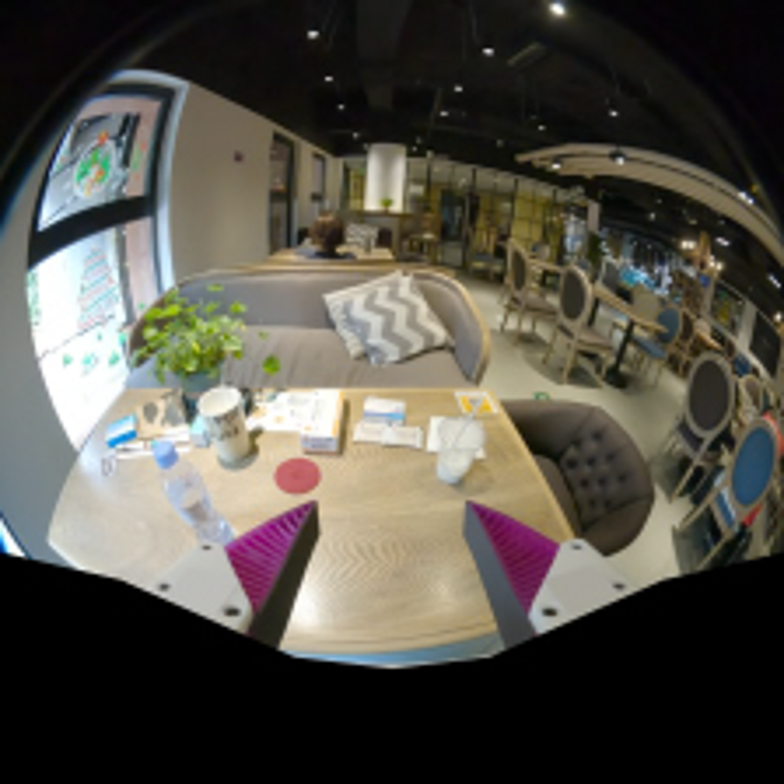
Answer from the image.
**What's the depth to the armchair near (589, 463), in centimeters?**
84 centimeters

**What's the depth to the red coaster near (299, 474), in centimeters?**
55 centimeters

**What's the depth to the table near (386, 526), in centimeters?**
48 centimeters

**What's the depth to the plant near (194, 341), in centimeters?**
56 centimeters

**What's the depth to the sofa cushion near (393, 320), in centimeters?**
138 centimeters

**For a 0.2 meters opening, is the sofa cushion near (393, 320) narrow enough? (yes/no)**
No

